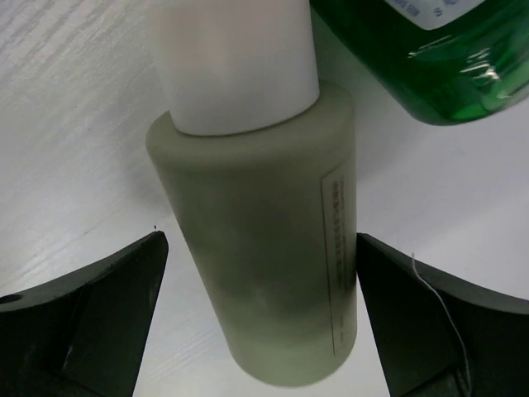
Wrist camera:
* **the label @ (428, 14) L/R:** right
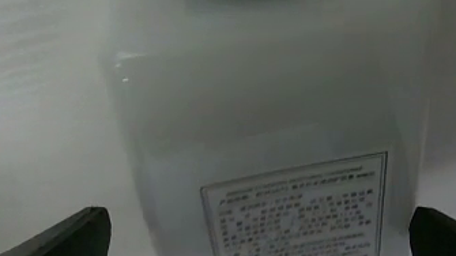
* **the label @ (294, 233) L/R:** right
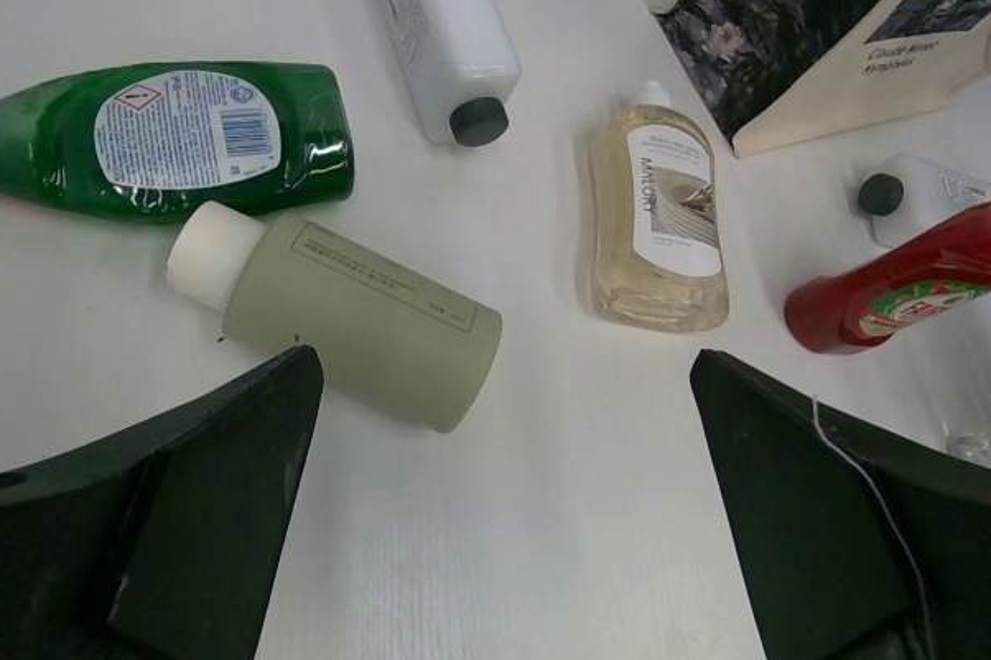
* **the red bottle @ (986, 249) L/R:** right
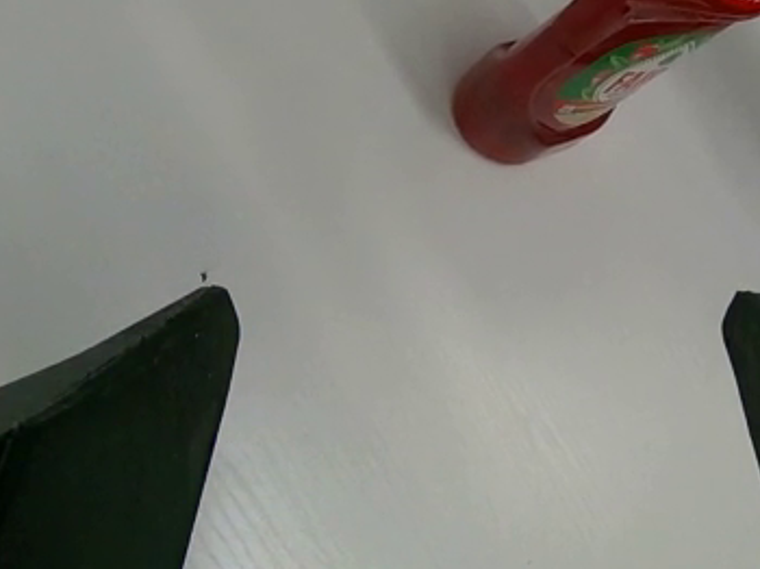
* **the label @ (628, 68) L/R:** right
